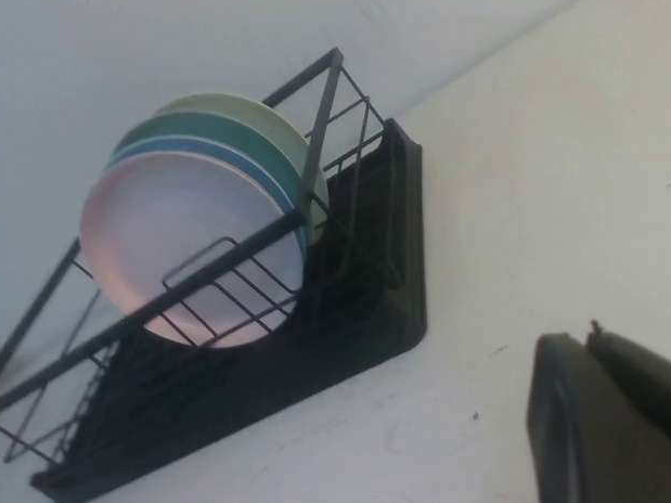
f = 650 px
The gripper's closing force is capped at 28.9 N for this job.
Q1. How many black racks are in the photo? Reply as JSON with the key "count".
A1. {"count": 1}

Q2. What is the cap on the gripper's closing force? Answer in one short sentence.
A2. The closing force is capped at 28.9 N.

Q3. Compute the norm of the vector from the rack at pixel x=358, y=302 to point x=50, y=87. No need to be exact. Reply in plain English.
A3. That's roughly 528 mm.

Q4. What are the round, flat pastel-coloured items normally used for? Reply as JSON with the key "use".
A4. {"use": "serving food"}

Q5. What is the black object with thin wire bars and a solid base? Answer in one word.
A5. Rack

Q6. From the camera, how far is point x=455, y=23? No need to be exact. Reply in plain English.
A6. I'd say 730 mm.

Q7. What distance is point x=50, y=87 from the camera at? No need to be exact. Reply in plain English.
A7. Around 775 mm.

